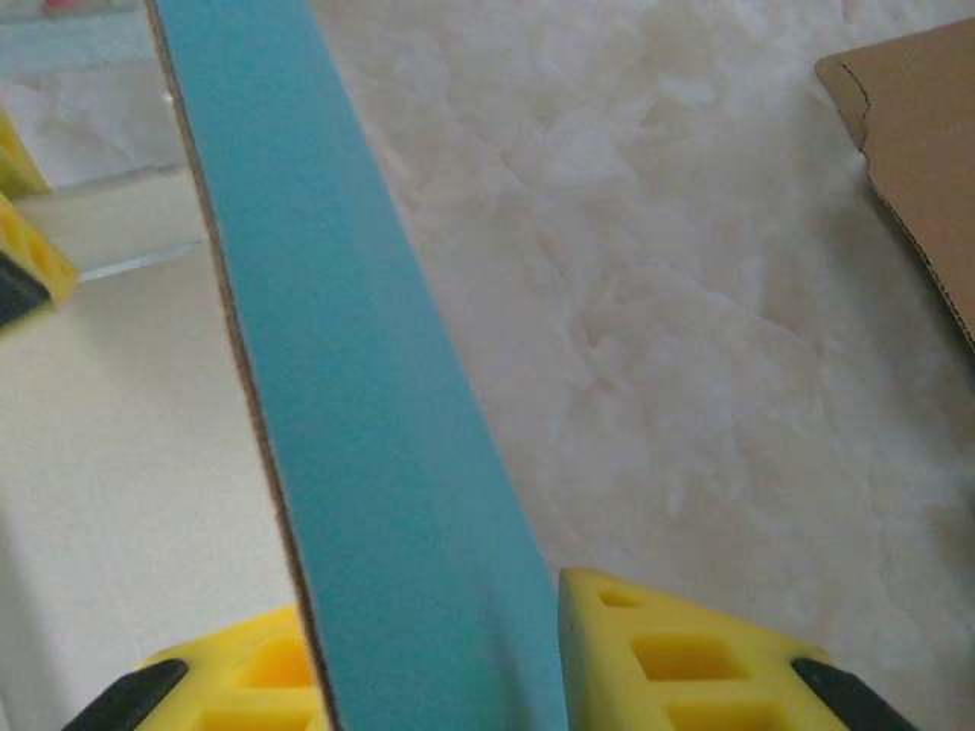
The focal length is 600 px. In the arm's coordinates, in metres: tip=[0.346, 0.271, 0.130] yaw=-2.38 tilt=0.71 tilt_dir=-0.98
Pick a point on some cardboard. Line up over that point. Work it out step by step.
Cardboard: pixel (902, 92)
Spot straight below the gripper: (439, 558)
Gap right in the image ≈ 0.212 m
Gap up in the image ≈ 0.204 m
Image right, in the arm's axes = (cos(yaw), sin(yaw)) = (cos(-2.38), sin(-2.38)) = (-0.724, -0.690)
Image up, in the arm's axes = (-sin(yaw), cos(yaw)) = (0.690, -0.724)
Move = gap right · image right + gap up · image up = 0.212 · (-0.724, -0.690) + 0.204 · (0.690, -0.724) = (-0.013, -0.294) m
Goal = tip + move = (0.346, 0.271) + (-0.013, -0.294) = (0.333, -0.023) m
Distance to move = √((-0.013)² + (-0.294)²) = 0.294 m
Lined up before moving (within 0.02 m)? 0.294 ≥ 0.02, so no
